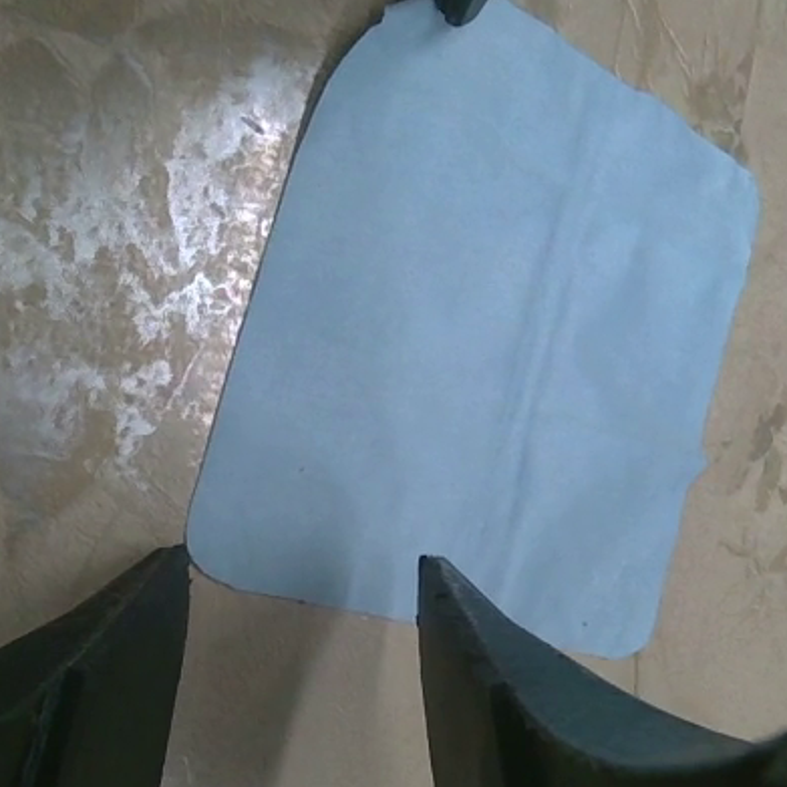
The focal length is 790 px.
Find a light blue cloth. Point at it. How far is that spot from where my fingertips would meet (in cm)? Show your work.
Where the fingertips would meet: at (301, 571), depth ≈ 14.8 cm
Light blue cloth: at (474, 375), depth ≈ 18.0 cm
Forward = object depth − fingertip depth = 18.0 − 14.8 = 3.2 cm
Right of the fingertips ≈ 3.8 cm
Down from the fingertips ≈ -3.9 cm
Total distance = √(forward² + right² + down²) = √(3.2² + 3.8² + (-3.9)²) = 6.3 cm
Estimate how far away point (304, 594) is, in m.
0.166
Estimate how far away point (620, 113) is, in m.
0.194
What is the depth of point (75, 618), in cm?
10.4
